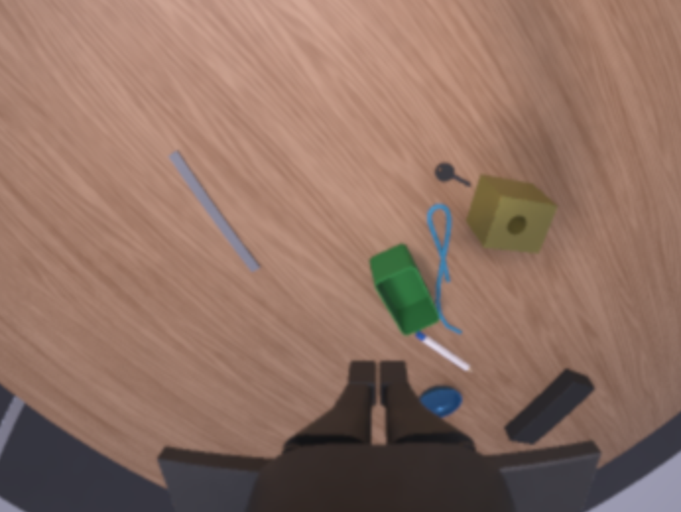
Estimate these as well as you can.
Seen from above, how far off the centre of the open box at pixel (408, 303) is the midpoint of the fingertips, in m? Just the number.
0.187
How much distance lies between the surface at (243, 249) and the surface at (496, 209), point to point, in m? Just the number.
0.262
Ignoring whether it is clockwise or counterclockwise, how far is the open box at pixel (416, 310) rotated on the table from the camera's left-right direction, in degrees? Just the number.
63
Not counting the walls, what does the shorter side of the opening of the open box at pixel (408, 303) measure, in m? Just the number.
0.043
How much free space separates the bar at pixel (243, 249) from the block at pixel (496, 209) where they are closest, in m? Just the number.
0.230
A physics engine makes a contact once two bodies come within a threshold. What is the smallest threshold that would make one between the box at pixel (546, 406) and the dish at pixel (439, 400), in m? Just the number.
0.144
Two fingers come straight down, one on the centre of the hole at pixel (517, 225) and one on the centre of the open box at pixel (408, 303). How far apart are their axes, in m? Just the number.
0.139
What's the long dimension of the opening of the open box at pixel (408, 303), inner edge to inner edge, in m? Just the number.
0.083
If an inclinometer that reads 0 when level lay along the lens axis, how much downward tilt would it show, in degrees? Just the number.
58
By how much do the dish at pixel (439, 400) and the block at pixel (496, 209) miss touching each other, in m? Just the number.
0.253
